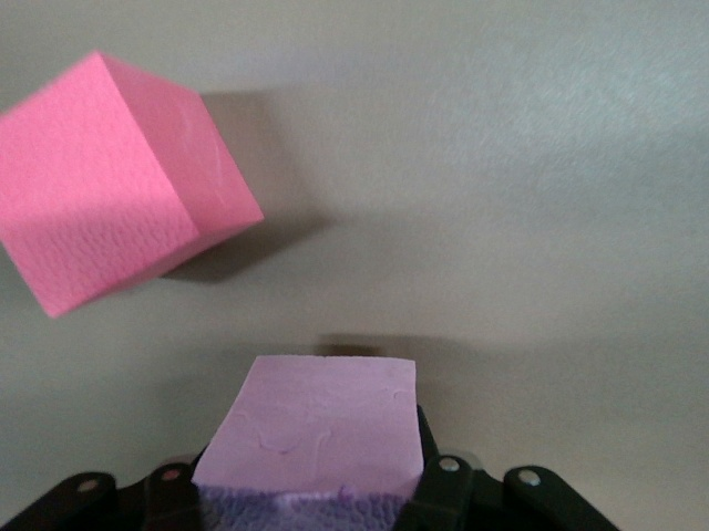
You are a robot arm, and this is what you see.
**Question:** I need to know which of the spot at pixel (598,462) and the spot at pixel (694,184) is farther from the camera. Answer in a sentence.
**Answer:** The more distant is the spot at pixel (598,462).

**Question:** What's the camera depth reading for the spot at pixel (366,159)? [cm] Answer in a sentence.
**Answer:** Its depth is about 17.4 cm.

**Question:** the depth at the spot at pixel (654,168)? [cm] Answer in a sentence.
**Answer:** The depth is 16.1 cm.

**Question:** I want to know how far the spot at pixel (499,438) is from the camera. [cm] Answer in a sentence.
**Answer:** The spot at pixel (499,438) sits about 18.8 cm away.

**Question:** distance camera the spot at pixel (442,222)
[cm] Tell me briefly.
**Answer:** Close to 17.5 cm.

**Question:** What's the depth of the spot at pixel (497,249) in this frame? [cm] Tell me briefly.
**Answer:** About 17.4 cm from the camera.

